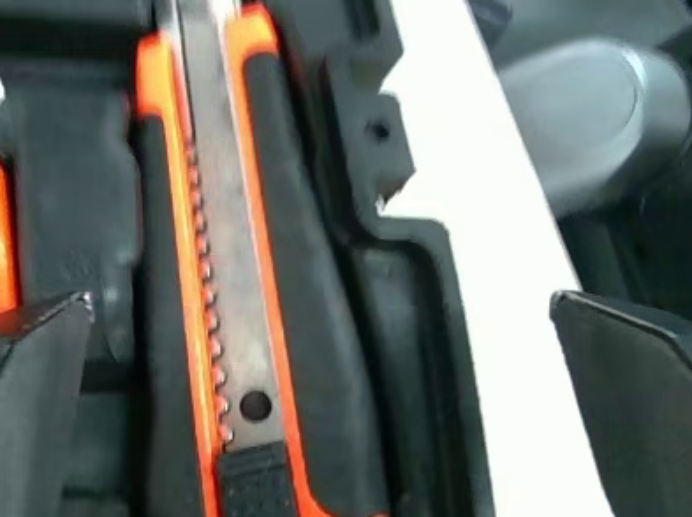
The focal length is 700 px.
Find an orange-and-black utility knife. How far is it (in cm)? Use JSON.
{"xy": [265, 516], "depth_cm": 10.3}
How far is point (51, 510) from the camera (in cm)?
8.8
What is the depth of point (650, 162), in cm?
34.1
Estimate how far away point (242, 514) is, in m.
0.103
